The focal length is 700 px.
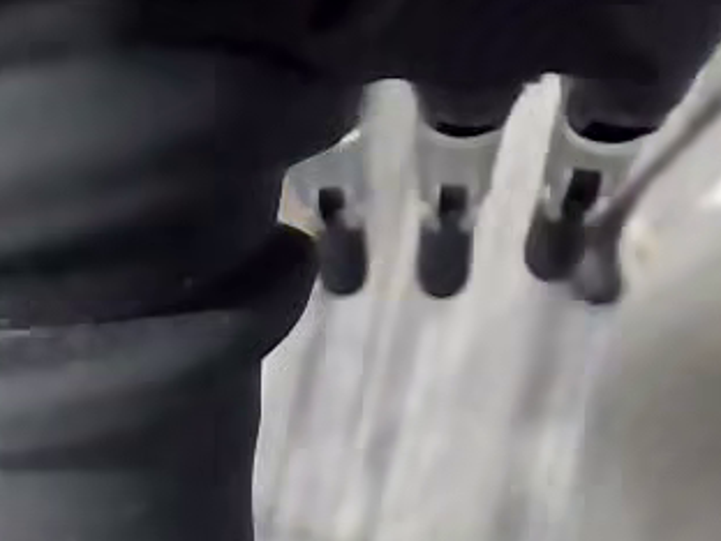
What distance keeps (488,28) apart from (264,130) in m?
0.030

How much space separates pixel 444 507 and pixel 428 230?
50.8cm

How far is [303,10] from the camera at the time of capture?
5.4 cm

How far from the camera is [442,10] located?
68 mm

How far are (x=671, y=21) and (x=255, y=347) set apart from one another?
2.27 inches

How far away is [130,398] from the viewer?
0.053m

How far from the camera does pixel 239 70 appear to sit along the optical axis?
0.051m

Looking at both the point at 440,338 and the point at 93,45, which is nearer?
the point at 93,45

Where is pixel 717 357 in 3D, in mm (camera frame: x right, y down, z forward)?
(80, 19, 149)

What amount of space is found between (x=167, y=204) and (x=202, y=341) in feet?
0.037

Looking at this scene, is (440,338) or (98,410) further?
(440,338)

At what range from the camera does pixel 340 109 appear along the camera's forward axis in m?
0.063

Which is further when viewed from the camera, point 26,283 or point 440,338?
point 440,338

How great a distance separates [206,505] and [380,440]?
647mm

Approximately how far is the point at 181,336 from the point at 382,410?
2.153 feet

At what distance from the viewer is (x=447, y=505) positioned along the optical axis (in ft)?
2.107

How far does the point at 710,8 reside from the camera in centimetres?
8.0

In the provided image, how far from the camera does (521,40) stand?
0.075 metres

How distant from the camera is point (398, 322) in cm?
70.5

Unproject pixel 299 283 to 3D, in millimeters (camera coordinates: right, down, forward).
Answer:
(-6, 1, 64)

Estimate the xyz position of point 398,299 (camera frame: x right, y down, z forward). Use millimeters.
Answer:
(38, 30, 710)
